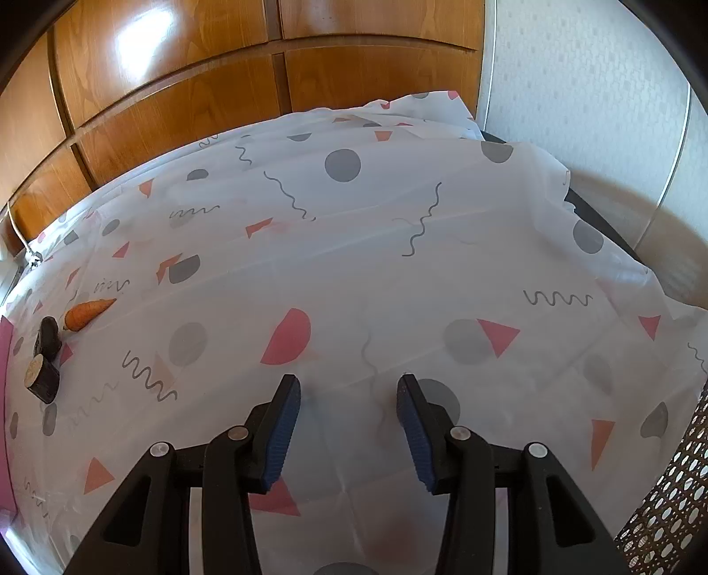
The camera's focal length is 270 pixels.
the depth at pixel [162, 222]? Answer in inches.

9.3 inches.

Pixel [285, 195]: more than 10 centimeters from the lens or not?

Yes.

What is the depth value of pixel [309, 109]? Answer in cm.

35.7 centimeters.

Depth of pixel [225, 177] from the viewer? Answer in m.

0.262 meters.

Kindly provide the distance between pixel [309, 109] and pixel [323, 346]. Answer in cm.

41.4 centimeters.

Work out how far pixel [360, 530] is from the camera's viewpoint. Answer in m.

0.085 meters.

